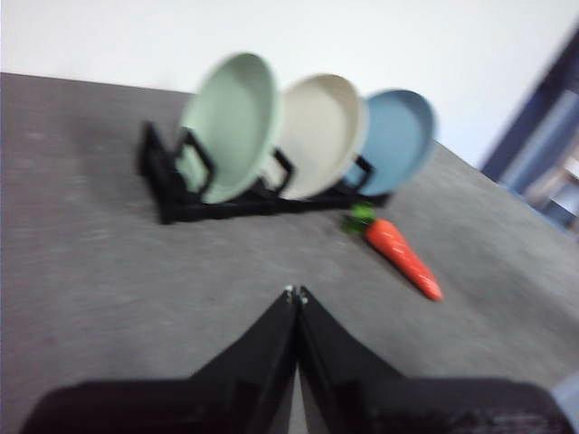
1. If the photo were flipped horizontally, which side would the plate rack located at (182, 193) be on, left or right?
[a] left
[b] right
b
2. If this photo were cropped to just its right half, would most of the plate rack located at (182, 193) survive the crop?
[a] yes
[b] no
b
